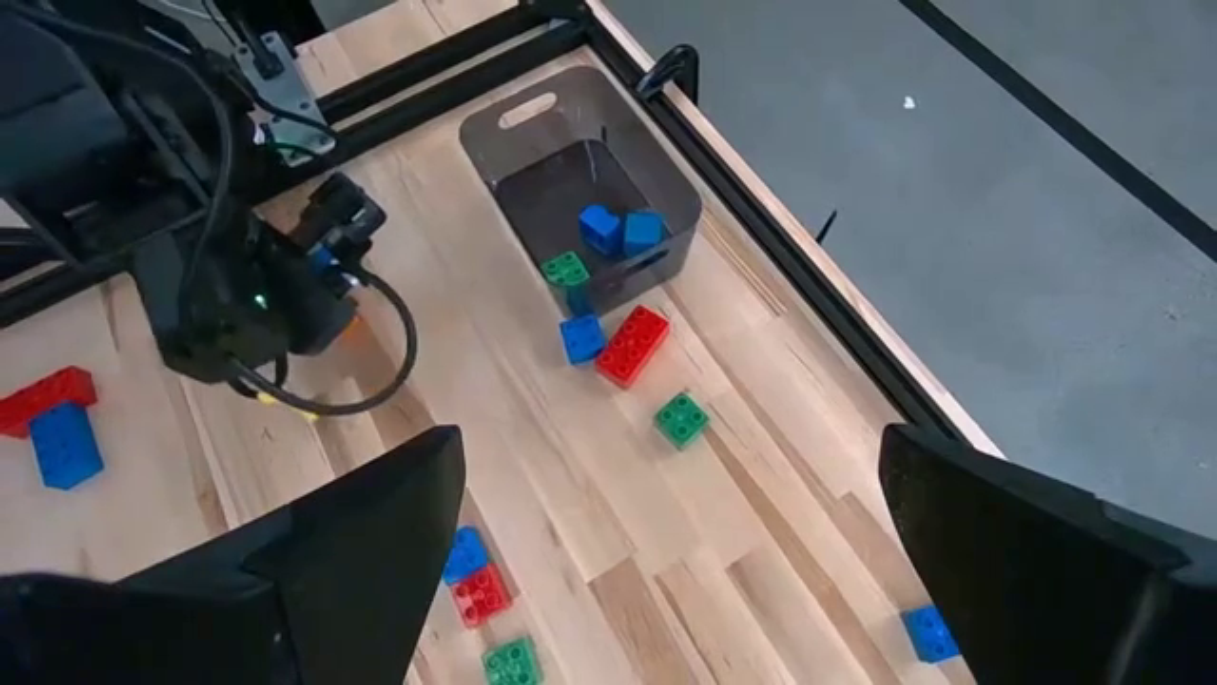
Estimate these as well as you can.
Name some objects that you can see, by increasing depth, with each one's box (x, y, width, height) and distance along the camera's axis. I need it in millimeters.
1. red toy brick: [451, 563, 61, 65]; 436 mm
2. green toy brick: [656, 392, 53, 57]; 478 mm
3. blue toy brick: [30, 403, 73, 88]; 497 mm
4. red toy brick: [595, 304, 74, 84]; 505 mm
5. blue toy brick: [559, 316, 48, 49]; 508 mm
6. red toy brick: [0, 367, 97, 71]; 516 mm
7. green toy brick: [542, 251, 47, 36]; 524 mm
8. blue toy brick: [624, 211, 40, 46]; 527 mm
9. blue toy brick: [580, 206, 44, 51]; 530 mm

